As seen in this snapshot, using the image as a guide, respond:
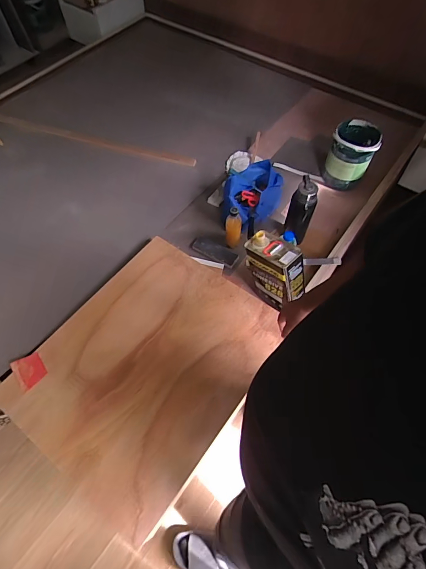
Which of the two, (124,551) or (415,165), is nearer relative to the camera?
(124,551)

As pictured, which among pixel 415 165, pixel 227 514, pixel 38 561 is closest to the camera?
pixel 227 514

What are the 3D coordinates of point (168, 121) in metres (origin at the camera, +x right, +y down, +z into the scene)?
(-0.217, -0.798, 1.683)

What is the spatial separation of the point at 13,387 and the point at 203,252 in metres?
0.724

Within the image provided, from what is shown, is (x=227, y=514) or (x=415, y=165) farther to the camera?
(x=415, y=165)

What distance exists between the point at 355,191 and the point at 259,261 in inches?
28.53

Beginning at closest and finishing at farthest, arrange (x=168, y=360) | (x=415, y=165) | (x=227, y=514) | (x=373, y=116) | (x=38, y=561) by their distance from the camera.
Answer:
1. (x=227, y=514)
2. (x=168, y=360)
3. (x=38, y=561)
4. (x=415, y=165)
5. (x=373, y=116)

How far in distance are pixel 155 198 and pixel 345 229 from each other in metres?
0.945

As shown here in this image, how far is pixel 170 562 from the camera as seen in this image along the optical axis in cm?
111.1

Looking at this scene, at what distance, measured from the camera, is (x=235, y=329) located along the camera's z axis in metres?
1.077

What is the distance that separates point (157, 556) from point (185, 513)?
14.4cm

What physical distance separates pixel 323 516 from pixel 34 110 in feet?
6.642

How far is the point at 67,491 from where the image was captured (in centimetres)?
120.5

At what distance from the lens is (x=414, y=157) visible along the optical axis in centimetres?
132.5

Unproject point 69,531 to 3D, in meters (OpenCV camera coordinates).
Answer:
(-0.487, 0.835, 1.161)

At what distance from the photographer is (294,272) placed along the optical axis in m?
0.974

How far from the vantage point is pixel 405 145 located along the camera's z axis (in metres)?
1.570

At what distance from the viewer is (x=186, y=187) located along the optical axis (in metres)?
1.575

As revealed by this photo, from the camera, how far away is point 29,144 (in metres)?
1.615

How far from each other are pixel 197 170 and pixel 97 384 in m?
0.976

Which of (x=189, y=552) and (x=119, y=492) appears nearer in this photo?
(x=119, y=492)

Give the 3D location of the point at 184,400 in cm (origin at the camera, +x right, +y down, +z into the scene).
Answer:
(-7.8, 31.7, 94.3)

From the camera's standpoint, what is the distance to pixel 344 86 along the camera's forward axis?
1524 mm
